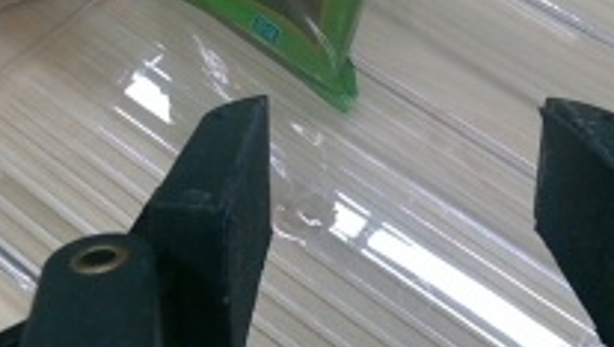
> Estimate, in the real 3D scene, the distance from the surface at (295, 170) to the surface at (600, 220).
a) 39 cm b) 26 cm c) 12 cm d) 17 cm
d
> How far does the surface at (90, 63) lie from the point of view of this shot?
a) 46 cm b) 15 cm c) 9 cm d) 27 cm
d
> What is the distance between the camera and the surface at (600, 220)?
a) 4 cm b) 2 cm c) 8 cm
c
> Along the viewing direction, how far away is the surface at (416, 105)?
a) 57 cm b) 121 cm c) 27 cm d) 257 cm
c
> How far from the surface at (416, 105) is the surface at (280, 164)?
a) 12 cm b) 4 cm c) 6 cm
c
